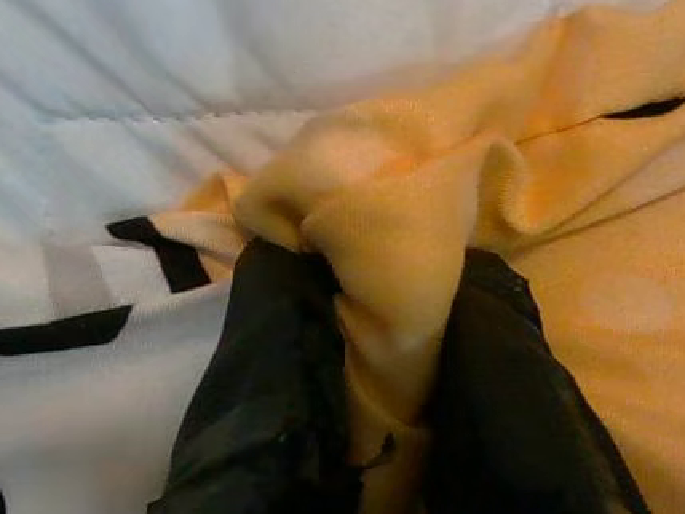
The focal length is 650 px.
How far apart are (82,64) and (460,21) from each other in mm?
57

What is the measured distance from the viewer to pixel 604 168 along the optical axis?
0.286ft

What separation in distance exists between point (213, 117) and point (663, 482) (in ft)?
0.26

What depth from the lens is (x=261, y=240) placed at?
0.260 feet

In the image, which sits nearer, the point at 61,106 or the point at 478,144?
the point at 478,144

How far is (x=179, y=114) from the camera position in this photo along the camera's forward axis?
0.10 m

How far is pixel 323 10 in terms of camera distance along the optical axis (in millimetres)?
91

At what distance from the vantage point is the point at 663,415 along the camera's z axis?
0.281ft

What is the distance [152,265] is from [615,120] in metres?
0.07

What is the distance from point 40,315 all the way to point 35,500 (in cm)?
2.9

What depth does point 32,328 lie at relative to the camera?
0.10m

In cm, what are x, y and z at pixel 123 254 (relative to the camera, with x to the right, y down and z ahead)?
(-3.6, 0.0, 10.4)

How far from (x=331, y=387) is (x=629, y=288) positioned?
0.05m

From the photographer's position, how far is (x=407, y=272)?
0.07 metres

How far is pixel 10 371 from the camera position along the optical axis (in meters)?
0.10

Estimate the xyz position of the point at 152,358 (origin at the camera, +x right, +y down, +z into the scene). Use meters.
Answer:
(-0.030, 0.016, 0.100)

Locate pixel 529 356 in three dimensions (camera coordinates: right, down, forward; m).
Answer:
(0.018, 0.009, 0.063)

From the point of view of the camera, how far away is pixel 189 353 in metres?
0.10

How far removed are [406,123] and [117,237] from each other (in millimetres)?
54
